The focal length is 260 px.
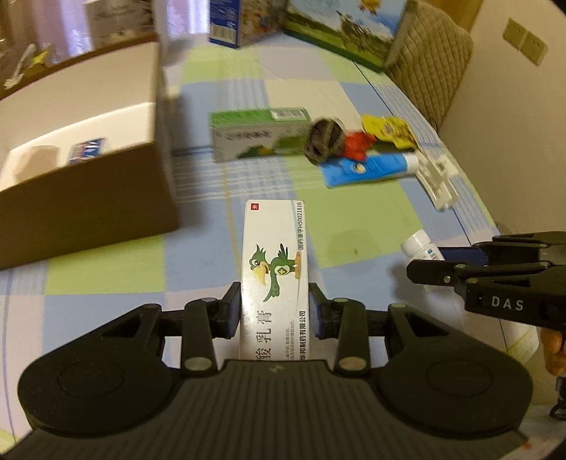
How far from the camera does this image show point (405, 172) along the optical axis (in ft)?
1.02

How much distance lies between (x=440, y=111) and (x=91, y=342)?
42.12 inches

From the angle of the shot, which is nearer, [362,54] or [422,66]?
[362,54]

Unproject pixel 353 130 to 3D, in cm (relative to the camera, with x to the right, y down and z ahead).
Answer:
(11.3, -13.9, 36.1)

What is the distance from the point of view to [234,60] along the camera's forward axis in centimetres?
43.6

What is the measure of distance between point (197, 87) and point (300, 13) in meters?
0.34

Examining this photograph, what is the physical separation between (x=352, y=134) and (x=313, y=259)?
0.578ft

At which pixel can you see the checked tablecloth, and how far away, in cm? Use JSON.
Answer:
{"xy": [357, 226], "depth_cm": 27.4}

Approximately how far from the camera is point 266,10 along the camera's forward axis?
44.3cm

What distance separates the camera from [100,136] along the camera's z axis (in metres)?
0.30

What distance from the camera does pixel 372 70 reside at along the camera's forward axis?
483mm

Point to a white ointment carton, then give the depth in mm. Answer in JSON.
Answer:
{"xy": [274, 269], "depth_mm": 133}

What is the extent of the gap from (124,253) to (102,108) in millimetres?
252

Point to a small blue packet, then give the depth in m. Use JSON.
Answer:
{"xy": [87, 150], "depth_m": 0.247}

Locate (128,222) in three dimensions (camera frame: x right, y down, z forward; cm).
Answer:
(-13.2, -0.1, 20.9)

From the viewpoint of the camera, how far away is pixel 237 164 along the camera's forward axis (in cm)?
30.1

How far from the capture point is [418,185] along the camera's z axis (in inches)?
12.62

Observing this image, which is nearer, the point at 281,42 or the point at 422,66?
the point at 281,42

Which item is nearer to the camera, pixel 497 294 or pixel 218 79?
pixel 497 294

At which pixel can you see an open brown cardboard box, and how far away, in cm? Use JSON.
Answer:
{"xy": [85, 198], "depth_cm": 16.3}

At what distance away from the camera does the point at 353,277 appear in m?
0.24
